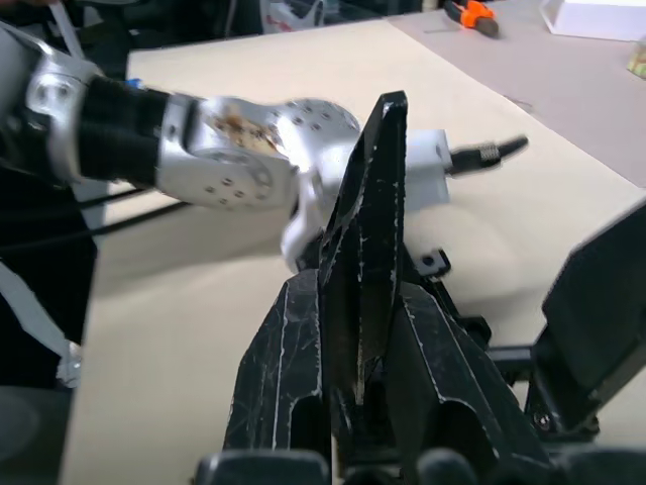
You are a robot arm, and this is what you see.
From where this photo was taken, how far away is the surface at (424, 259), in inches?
8.0 inches.
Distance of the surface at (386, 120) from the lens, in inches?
2.9 inches.
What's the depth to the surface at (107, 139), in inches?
7.4 inches.
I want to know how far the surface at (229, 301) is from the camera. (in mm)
225 millimetres.
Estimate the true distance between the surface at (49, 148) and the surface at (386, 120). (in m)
0.177 metres.
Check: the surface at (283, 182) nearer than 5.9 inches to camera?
No.
